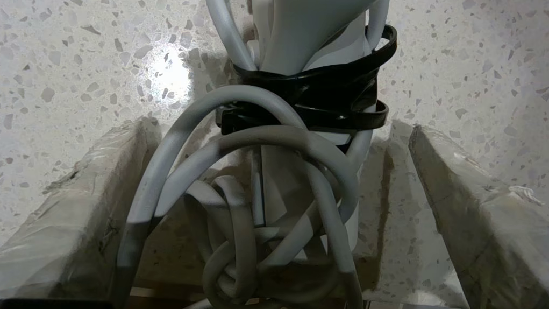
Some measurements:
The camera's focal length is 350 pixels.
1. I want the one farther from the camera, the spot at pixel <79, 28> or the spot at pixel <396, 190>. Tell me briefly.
The spot at pixel <396, 190> is further away.
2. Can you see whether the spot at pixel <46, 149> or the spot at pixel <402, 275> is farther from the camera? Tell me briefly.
That's the spot at pixel <402, 275>.
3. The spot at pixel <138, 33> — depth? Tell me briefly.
Estimated at 13.5 centimetres.
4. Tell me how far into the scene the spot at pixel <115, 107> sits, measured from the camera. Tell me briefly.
I'd estimate 13.8 centimetres.
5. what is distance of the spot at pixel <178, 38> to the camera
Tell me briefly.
Looks like 13.8 centimetres.
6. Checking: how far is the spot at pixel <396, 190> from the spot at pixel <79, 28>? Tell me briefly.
That's roughly 14.8 centimetres.
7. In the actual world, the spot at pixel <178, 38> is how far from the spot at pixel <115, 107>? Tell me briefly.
roughly 3.8 centimetres
